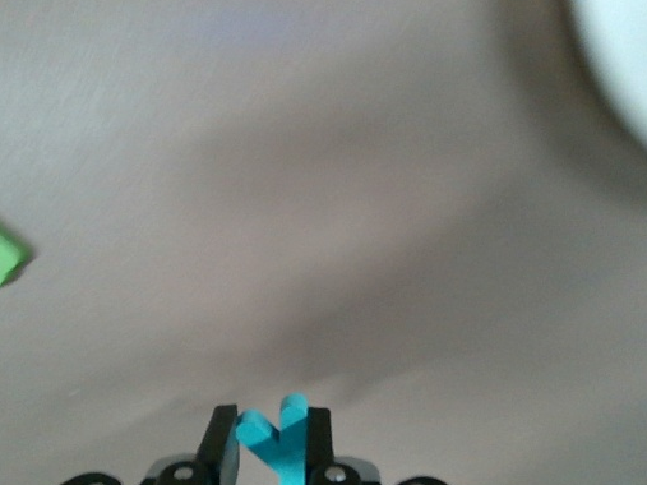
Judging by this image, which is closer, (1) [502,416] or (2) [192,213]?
(2) [192,213]

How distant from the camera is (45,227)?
177 millimetres

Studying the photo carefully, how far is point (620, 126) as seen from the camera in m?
0.19

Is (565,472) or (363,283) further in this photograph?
(565,472)

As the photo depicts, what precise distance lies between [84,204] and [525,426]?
20.9 centimetres

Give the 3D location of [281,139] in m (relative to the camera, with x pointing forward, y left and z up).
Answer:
(0.180, 0.015, 0.037)

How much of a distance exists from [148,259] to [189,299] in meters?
0.02

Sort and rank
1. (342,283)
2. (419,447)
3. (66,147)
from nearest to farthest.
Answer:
(66,147) < (342,283) < (419,447)

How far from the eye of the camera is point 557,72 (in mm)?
186

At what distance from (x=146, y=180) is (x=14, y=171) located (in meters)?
0.05

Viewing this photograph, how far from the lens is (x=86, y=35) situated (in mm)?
164

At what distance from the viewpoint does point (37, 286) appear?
0.18m

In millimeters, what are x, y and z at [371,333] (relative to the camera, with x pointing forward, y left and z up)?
(203, -20, -38)

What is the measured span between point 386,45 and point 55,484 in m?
0.22

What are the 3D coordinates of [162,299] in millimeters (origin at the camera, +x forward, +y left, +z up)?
(189, 62, -22)

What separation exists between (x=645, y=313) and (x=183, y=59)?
0.21m

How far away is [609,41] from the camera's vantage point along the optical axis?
0.17 meters

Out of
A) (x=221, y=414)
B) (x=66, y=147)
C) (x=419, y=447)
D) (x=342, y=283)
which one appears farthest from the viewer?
(x=419, y=447)

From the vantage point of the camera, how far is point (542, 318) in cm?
21.1

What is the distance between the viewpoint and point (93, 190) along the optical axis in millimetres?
176

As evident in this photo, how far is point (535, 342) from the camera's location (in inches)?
8.42

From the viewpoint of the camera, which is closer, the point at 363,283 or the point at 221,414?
the point at 221,414

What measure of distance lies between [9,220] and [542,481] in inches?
10.13
